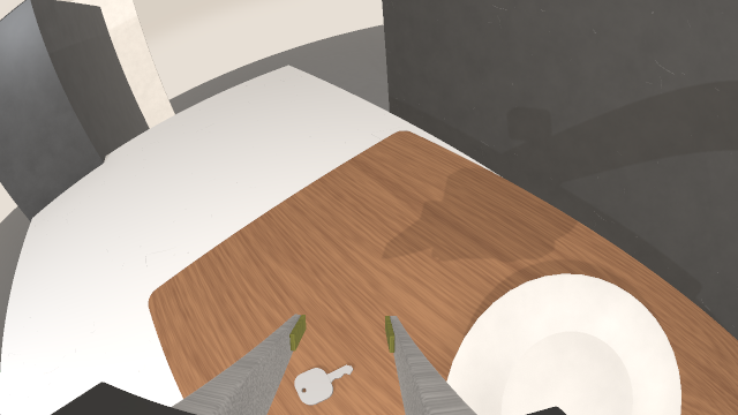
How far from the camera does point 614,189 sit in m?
0.496

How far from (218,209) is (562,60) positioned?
2.183ft

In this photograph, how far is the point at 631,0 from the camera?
0.277m

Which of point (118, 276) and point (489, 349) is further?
point (118, 276)

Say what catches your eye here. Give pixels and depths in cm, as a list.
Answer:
- plate (567,353): 18.9 cm
- key (318,384): 20.0 cm

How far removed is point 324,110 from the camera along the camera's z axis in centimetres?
50.8

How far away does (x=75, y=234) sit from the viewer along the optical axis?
348 millimetres

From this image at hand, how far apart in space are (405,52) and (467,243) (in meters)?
0.755

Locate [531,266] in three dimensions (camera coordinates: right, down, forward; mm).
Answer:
(156, 57, 256)

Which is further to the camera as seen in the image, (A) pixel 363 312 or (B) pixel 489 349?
(A) pixel 363 312

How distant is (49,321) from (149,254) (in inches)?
8.79

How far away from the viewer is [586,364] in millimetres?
177

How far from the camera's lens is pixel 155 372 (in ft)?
0.667

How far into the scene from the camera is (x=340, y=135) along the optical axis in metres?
0.442

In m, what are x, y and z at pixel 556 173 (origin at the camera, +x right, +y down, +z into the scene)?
(0.449, -0.081, 0.618)

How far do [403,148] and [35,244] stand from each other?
767 millimetres

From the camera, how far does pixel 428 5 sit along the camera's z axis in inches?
25.98

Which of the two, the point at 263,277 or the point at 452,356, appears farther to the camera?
the point at 263,277
